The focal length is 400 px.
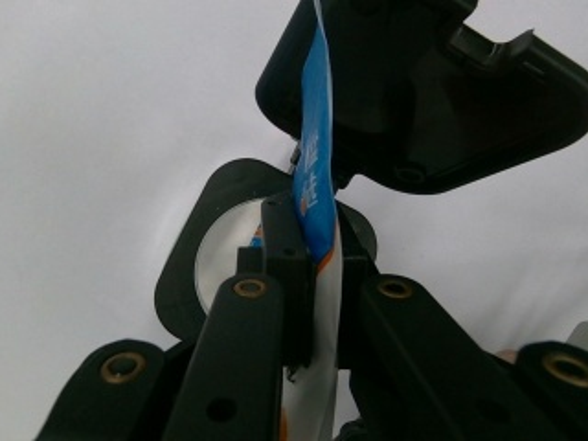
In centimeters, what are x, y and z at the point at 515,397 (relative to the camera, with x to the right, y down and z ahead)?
(2.9, 2.3, 5.5)

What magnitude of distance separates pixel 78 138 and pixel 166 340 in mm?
122

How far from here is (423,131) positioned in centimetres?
11.8

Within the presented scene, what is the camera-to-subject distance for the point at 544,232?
280 millimetres

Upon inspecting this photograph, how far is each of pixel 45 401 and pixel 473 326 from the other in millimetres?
262

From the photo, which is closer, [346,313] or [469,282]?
[346,313]

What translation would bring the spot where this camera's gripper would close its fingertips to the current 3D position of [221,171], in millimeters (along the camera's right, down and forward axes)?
(-27, -20, 34)

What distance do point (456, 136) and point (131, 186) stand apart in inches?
6.61

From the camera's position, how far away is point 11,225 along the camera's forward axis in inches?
7.86

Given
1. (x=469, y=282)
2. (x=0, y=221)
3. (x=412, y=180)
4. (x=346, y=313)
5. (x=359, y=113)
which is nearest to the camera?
(x=346, y=313)

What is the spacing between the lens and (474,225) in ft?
0.876

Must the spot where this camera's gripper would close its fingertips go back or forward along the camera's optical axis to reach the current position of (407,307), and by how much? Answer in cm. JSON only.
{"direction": "back", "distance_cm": 3.9}

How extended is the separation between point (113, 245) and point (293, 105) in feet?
0.462

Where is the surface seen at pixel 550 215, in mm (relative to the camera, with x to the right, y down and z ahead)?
(169, -3, 280)

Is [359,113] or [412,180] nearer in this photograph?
[359,113]

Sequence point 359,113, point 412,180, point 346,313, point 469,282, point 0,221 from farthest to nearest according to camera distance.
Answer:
point 469,282 > point 0,221 > point 412,180 > point 359,113 > point 346,313

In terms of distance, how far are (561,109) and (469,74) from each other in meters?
0.021

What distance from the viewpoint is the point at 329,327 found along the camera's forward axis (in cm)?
8.4

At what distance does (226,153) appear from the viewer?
0.227 m

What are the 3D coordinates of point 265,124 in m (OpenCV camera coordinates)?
(-0.017, -0.056, 0.232)

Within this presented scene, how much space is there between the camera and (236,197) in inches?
5.82

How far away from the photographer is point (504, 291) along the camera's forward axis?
27.4cm

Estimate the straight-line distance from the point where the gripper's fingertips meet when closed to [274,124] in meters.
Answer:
0.041

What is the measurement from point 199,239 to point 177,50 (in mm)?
130

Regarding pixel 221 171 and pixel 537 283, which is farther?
pixel 537 283

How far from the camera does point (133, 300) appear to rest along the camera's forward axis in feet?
0.709

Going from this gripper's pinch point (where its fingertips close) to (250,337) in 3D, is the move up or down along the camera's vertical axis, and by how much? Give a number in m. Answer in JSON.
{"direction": "down", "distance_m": 0.017}
